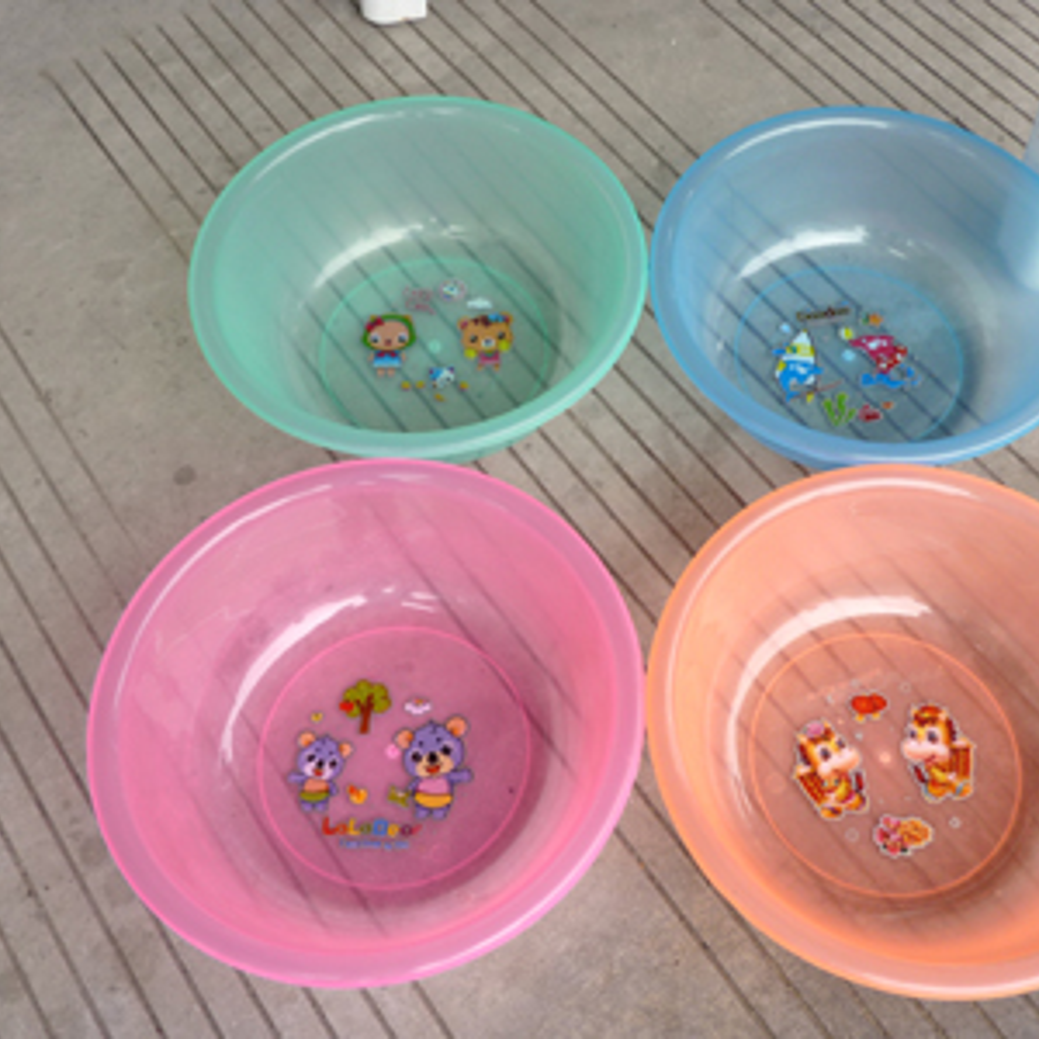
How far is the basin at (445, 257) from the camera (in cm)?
88.0
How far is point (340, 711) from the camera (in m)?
0.672
